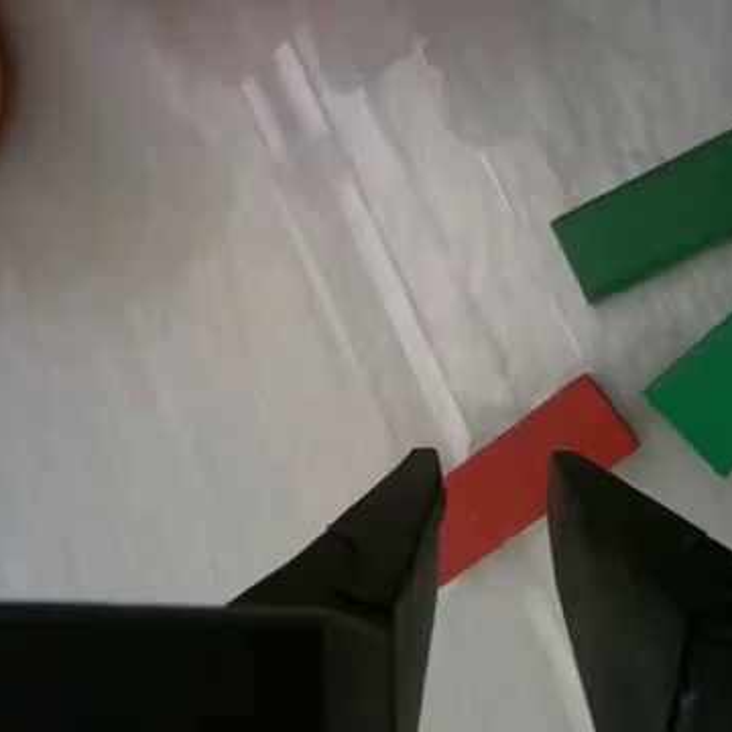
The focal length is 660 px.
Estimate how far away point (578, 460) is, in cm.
10.1
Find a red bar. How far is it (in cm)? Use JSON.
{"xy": [523, 482], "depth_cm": 18.6}
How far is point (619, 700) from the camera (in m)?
0.079
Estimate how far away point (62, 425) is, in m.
0.254
